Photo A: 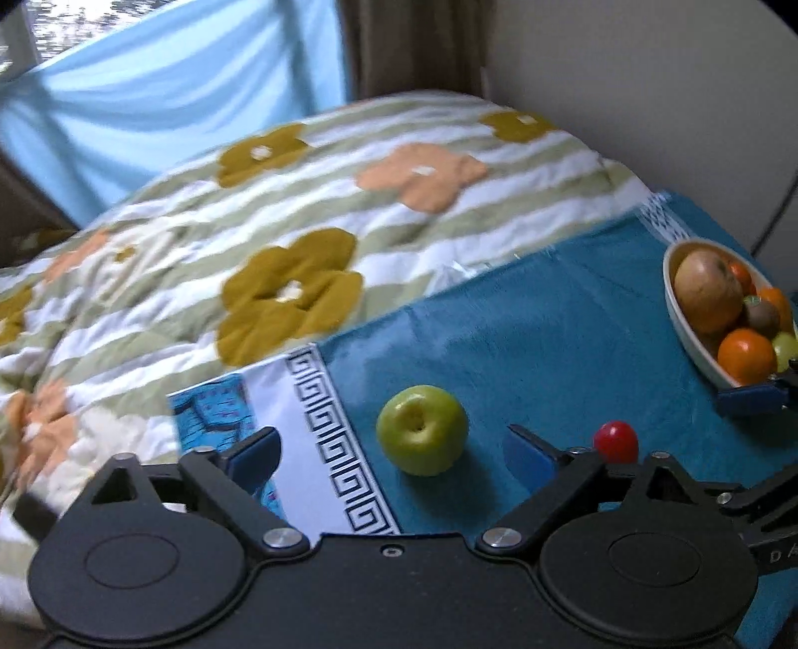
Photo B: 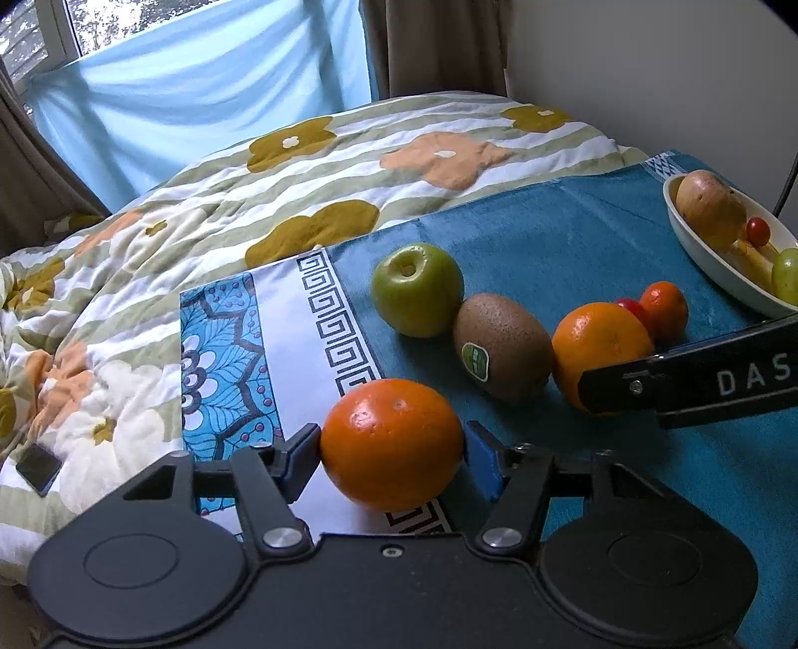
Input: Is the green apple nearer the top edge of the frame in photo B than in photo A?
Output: yes
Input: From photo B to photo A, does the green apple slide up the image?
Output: no
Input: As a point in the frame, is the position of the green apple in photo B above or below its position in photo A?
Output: above
